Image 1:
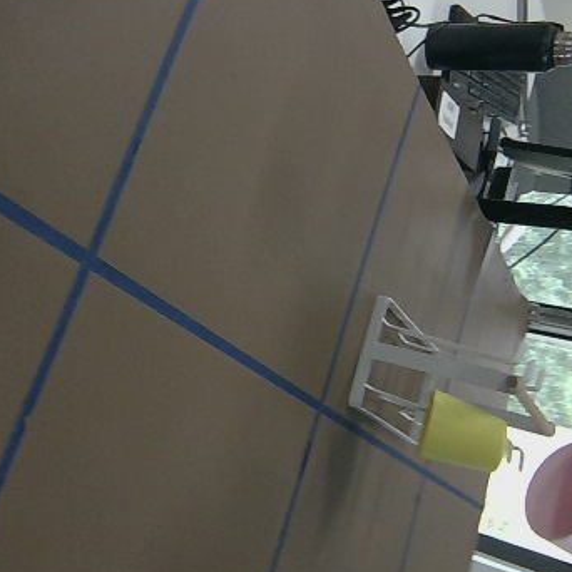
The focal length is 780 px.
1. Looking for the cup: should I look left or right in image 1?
Right
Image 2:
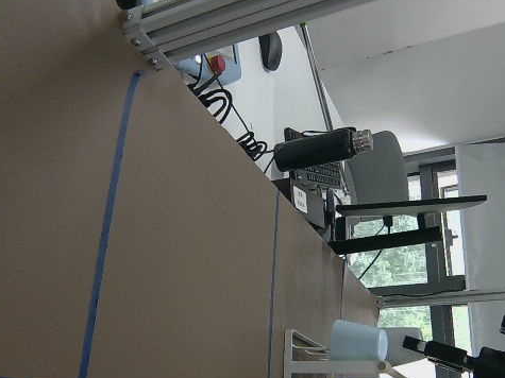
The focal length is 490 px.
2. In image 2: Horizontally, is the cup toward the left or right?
Right
